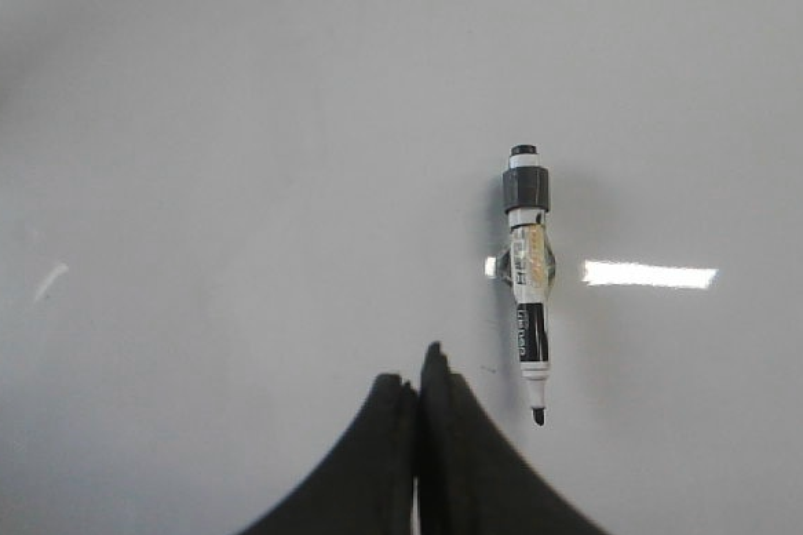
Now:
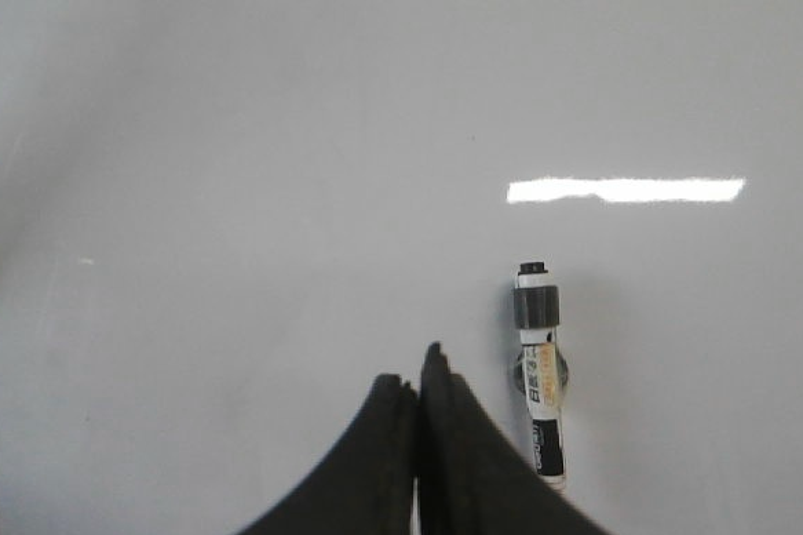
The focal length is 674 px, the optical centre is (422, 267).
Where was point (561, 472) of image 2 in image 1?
[545, 359]
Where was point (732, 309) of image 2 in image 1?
[721, 210]
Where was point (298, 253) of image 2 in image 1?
[286, 137]
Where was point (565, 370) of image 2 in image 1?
[552, 262]
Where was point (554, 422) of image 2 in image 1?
[540, 306]
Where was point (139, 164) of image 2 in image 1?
[132, 43]
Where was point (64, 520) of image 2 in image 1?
[9, 408]
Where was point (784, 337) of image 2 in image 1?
[773, 239]
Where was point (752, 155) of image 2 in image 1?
[741, 62]
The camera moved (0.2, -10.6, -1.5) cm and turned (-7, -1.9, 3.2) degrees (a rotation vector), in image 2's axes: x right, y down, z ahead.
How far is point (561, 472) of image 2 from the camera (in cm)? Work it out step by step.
In image 1: (545, 359)
Lens distortion: small
Without the rotation = (545, 359) rotated by (7, 1.9, -3.2) degrees = (570, 269)
Shift in y = 269 − 472 = -203 px
Pixels from centre = 269 − 267 = 2 px
Depth = (focal length × move down − pixels from centre × move ahead) / shift = (674 × (-10.6) − 2 × (-1.5)) / (-203) = (-7144.4 − (-3)) / (-203) = -7141.4 / (-203) = 35.2 cm
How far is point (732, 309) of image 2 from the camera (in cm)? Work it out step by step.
In image 1: (721, 210)
Lens distortion: small
Without the rotation = (721, 210) rotated by (7, 1.9, -3.2) degrees = (748, 106)
Shift in y = 106 − 309 = -203 px
Pixels from centre = 106 − 267 = -161 px
Depth = (focal length × move down − pixels from centre × move ahead) / shift = (674 × (-10.6) − (-161) × (-1.5)) / (-203) = (-7144.4 − 241.5) / (-203) = -7385.9 / (-203) = 36.4 cm
